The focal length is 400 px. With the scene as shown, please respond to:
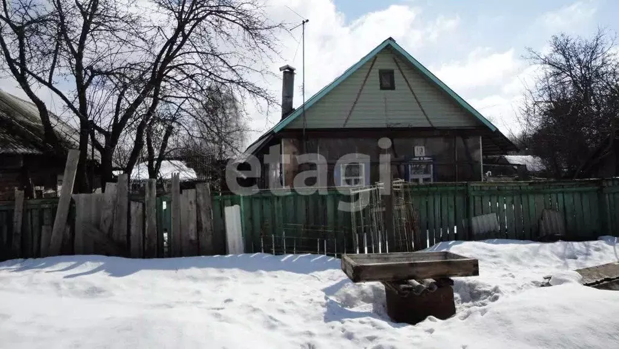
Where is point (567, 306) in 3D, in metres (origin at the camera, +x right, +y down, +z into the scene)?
(2.37, 1.21, 3.68)

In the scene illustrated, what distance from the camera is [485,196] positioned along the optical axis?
838cm

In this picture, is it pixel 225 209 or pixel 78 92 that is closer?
pixel 225 209

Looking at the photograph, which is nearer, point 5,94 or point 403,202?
point 403,202

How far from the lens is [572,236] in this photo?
8.62 meters

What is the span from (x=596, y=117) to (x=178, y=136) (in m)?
19.2

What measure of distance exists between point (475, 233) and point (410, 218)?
1.53m

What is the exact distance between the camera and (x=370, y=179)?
12891 millimetres

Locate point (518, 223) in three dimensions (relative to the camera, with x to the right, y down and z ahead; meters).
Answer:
(4.43, 1.05, 8.51)

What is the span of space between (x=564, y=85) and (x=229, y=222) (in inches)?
859

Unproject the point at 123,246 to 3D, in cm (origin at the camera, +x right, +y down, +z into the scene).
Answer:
(-331, 128, 714)

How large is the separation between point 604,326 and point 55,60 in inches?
546

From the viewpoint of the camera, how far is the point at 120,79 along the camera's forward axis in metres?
11.5

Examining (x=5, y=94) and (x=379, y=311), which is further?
(x=5, y=94)

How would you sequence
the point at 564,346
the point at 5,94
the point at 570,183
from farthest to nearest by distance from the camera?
the point at 5,94, the point at 570,183, the point at 564,346

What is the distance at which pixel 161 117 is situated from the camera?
12.8 m

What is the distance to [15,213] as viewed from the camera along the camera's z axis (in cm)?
730

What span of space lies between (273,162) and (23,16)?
9171mm

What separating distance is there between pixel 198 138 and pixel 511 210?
32.3 feet

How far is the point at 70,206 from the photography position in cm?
736

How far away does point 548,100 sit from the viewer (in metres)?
23.0

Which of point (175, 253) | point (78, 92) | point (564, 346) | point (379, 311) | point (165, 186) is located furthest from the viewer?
point (165, 186)

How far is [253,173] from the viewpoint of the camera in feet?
68.4
